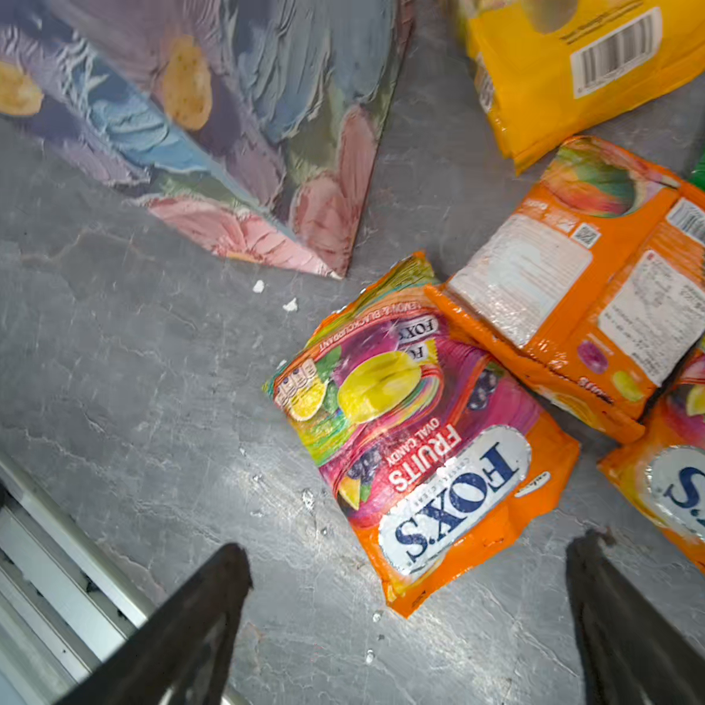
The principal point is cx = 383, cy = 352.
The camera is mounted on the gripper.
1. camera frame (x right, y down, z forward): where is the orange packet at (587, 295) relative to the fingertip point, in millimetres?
(104, -75, 126)
